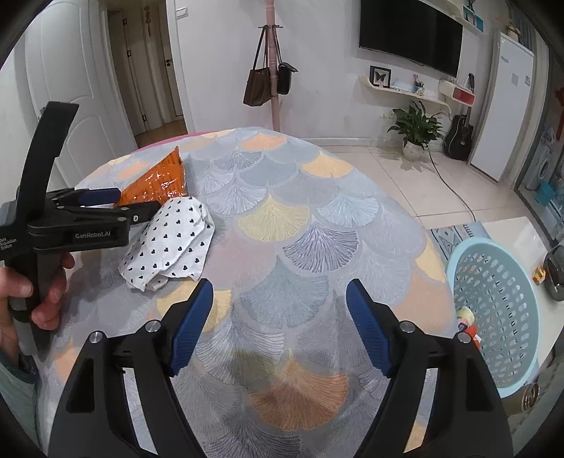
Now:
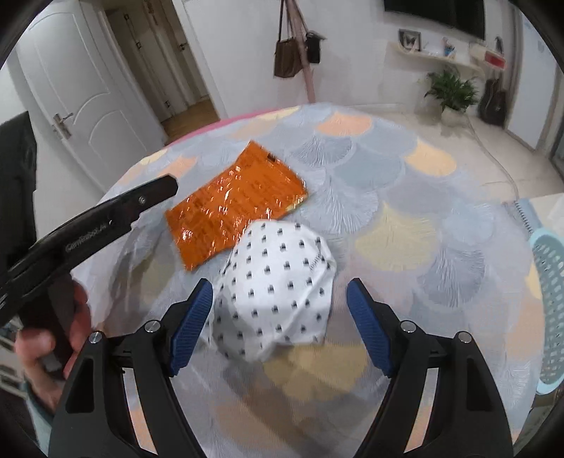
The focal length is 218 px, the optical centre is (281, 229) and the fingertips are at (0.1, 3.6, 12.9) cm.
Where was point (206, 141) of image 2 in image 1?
[160, 150]
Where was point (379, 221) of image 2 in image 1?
[260, 207]
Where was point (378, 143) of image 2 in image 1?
[283, 155]
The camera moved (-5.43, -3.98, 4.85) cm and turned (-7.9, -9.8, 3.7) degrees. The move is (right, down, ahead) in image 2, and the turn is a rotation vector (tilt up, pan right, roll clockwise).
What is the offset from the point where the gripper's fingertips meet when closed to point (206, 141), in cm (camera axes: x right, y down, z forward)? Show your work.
Same point in image 1: (160, 150)
Lens distortion: too large to triangulate
Depth ≈ 24.7 cm
Right of the camera ≈ -9.5 cm
Down from the camera ≈ -11.1 cm
From the fingertips = (right, down, depth) - fingertips = (-9.5, -11.1, 24.7) - (0.1, 3.6, 12.9) = (-9.6, -14.7, 11.8) cm
Between the fingers? no
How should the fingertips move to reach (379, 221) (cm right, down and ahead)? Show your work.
Same point in image 1: (260, 207)
Lens distortion: too large to triangulate
Depth ≈ 13.9 cm
Right of the camera ≈ 6.7 cm
Down from the camera ≈ -0.6 cm
From the fingertips = (right, down, depth) - fingertips = (6.7, -0.6, 13.9) - (0.1, 3.6, 12.9) = (6.6, -4.2, 1.0) cm
Between the fingers? no
